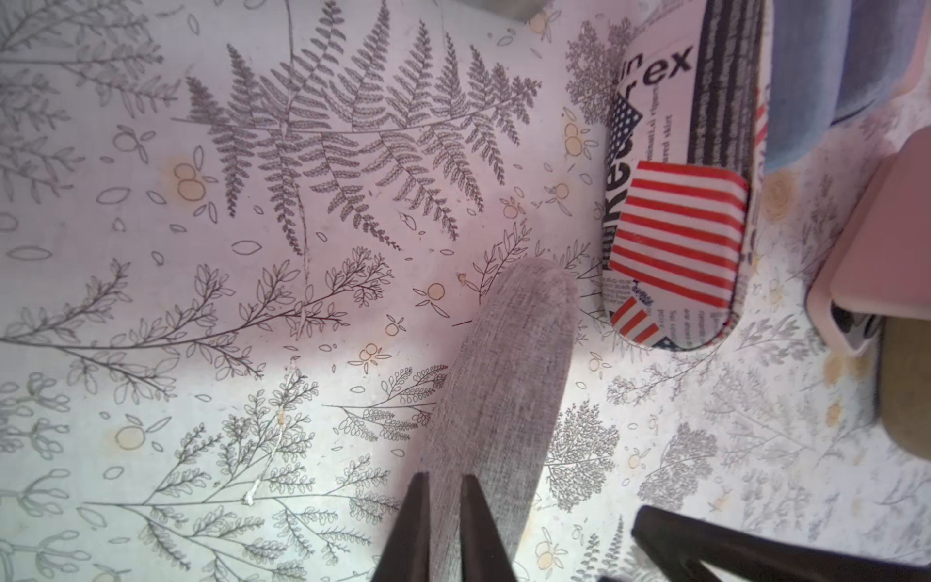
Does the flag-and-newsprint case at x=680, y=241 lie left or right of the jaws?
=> I'd say right.
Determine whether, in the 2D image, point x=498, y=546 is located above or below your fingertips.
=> Point x=498, y=546 appears below the fingertips in the 2D image.
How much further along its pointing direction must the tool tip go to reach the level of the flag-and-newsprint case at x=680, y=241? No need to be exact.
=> Approx. 8cm.
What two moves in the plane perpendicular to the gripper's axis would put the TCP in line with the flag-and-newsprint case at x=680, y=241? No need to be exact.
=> Move 10cm to the right and 4cm up.
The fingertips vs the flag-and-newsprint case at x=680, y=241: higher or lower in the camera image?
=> The fingertips are lower in the camera image.
